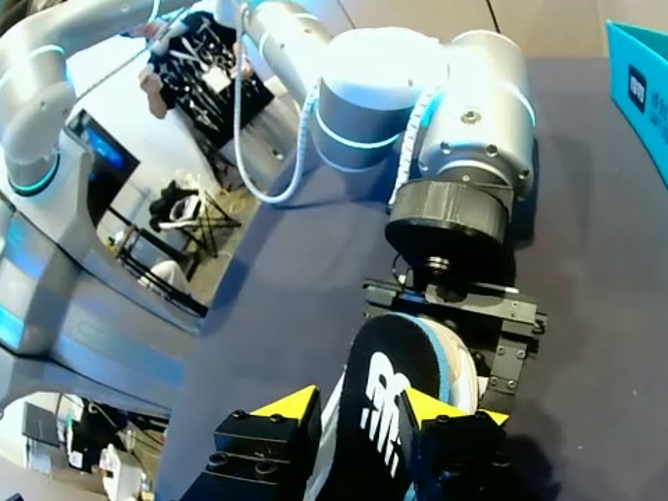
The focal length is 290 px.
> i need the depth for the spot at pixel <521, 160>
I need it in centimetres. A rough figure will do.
approximately 17 cm
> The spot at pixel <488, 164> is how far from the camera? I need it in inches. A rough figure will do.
approximately 7 in
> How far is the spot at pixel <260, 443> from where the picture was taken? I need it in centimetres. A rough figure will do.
approximately 7 cm
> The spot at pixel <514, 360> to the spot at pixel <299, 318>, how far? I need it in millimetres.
approximately 235 mm
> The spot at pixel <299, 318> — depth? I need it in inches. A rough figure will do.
approximately 13 in
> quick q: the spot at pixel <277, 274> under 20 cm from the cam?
no
